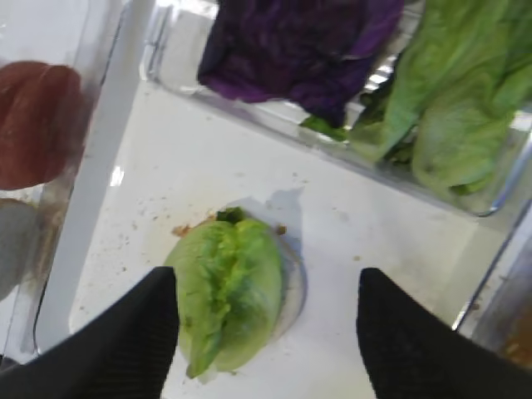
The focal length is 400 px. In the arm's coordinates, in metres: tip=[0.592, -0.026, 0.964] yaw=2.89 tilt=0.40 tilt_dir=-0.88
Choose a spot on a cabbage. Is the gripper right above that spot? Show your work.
Cabbage: at (226, 263)
Going straight down, the gripper lands at: (340, 210)
Offset right in the picture ≈ -0.059 m
Offset up in the picture ≈ -0.029 m
Picture right, in the arm's axes = (cos(yaw), sin(yaw)) = (cos(2.89), sin(2.89)) = (-0.969, 0.249)
Picture up, in the arm's axes = (-sin(yaw), cos(yaw)) = (-0.249, -0.969)
Move = offset right × picture right + offset up × picture up = -0.059 × (-0.969, 0.249) + (-0.029) × (-0.249, -0.969) = (0.064, 0.013) m
Goal = tip + move = (0.592, -0.026) + (0.064, 0.013) = (0.656, -0.013) m
Length of the move = √(0.064² + 0.013²) = 0.065 m
Lined up (within 0.02 m)? 0.065 ≥ 0.02, so no
